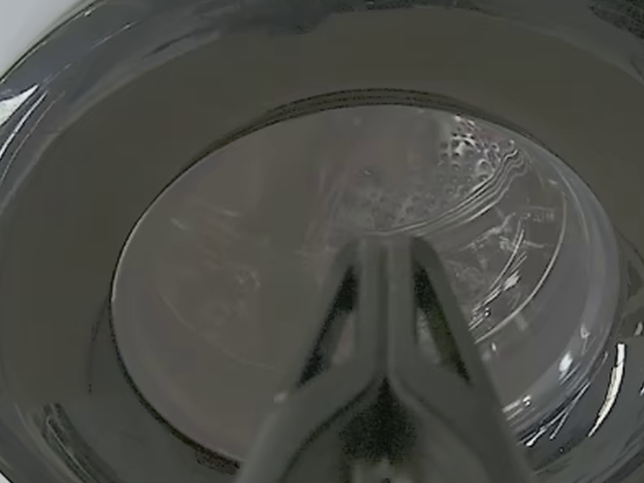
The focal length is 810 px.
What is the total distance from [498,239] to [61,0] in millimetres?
265

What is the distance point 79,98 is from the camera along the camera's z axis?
1.098ft

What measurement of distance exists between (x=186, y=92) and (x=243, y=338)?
0.672ft

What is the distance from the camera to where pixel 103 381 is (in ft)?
1.456

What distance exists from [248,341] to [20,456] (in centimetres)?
13.5

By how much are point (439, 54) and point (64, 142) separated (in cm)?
16.3

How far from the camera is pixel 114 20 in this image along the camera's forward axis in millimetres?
311

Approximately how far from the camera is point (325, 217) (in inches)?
18.07

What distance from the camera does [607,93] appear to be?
1.048 ft

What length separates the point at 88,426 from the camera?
1.487 ft

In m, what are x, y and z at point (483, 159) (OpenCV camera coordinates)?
(0.086, -0.043, 0.417)

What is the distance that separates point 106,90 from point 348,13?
0.347 ft

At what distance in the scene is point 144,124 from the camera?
0.342m

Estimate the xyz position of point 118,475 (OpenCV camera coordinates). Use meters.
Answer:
(-0.112, 0.129, 0.476)

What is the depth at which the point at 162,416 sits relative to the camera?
478 mm

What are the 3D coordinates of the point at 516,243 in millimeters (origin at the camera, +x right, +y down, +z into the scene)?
(112, 2, 458)

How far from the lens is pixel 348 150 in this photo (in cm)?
42.9
